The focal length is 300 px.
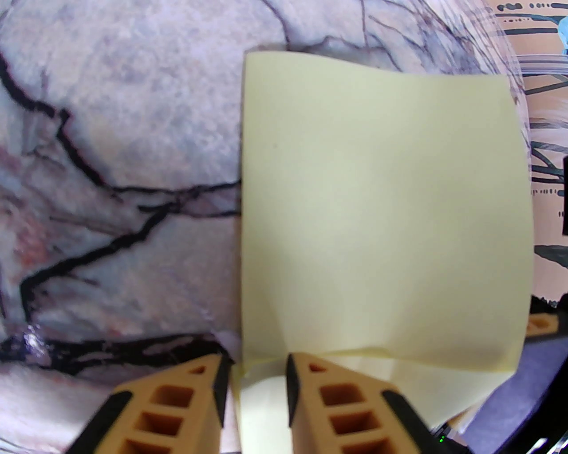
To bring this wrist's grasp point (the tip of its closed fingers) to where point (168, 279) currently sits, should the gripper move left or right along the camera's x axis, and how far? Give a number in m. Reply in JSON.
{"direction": "left", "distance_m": 0.020}

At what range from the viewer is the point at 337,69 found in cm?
9.9

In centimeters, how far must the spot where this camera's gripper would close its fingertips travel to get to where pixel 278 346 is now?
1.6

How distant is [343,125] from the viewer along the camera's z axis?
0.10 meters

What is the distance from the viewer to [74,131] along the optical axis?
0.206 ft

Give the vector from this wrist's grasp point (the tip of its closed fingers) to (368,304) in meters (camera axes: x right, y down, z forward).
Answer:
(0.050, -0.011, 0.019)

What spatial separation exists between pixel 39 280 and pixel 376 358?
13.5 cm

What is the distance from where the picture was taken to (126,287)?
7.5 cm

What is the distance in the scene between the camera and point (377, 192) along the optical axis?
10.7 cm

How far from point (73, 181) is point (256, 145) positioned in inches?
2.13

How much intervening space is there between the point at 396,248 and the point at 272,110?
74 millimetres

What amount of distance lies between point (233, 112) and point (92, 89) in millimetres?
41

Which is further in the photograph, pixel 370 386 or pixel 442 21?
pixel 442 21

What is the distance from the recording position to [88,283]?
6.9 centimetres

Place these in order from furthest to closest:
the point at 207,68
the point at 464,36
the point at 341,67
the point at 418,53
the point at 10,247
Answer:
1. the point at 464,36
2. the point at 418,53
3. the point at 341,67
4. the point at 207,68
5. the point at 10,247

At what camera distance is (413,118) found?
0.380ft

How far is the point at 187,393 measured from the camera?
68 mm

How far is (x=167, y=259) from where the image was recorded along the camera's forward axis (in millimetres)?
80

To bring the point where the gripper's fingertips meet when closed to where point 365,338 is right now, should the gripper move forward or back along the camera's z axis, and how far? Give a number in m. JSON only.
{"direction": "forward", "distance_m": 0.022}

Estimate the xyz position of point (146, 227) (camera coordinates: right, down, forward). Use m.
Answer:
(-0.030, 0.002, 0.076)

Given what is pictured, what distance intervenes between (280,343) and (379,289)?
0.05m

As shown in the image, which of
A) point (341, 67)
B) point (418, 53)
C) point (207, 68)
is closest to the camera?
point (207, 68)

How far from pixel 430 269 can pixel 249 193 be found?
0.315 feet

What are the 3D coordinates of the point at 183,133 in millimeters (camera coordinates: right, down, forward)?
(-20, -23, 77)

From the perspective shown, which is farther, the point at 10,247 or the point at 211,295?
the point at 211,295

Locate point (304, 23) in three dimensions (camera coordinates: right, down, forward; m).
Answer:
(0.017, -0.072, 0.090)

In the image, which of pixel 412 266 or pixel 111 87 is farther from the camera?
pixel 412 266
